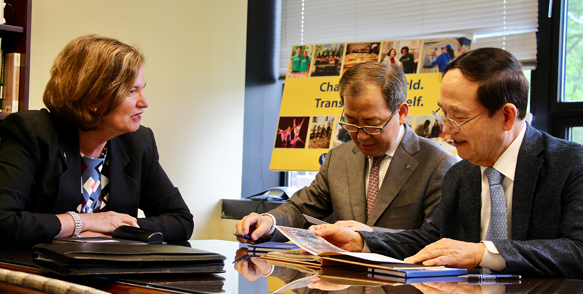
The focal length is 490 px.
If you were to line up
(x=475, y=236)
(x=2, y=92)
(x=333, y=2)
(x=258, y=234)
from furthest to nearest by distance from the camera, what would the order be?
(x=333, y=2) > (x=2, y=92) > (x=258, y=234) > (x=475, y=236)

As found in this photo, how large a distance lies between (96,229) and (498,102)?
135 cm

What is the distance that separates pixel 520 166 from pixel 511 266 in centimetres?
38

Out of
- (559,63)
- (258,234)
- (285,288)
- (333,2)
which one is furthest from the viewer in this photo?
(333,2)

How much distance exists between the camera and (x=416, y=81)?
10.2ft

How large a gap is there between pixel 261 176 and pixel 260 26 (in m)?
1.26

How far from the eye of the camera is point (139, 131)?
82.3 inches

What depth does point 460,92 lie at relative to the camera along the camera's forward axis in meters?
1.55

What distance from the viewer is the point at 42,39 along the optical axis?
8.61ft

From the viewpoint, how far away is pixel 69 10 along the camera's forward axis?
2762 millimetres

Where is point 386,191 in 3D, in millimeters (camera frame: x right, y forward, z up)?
(409, 2104, -191)

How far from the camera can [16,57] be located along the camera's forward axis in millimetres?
2260

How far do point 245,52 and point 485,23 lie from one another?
5.99 ft

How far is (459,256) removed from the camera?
4.04 ft

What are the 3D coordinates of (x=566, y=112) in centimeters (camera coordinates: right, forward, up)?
(175, 310, 22)

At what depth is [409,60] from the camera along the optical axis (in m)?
3.17

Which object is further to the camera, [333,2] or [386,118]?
[333,2]

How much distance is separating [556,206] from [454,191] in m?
0.34

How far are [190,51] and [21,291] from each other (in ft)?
9.35

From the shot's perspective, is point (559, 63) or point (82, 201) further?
point (559, 63)

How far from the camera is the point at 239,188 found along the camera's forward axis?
397cm

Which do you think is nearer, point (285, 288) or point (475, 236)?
point (285, 288)

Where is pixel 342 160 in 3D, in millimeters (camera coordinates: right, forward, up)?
(243, 2340, -66)
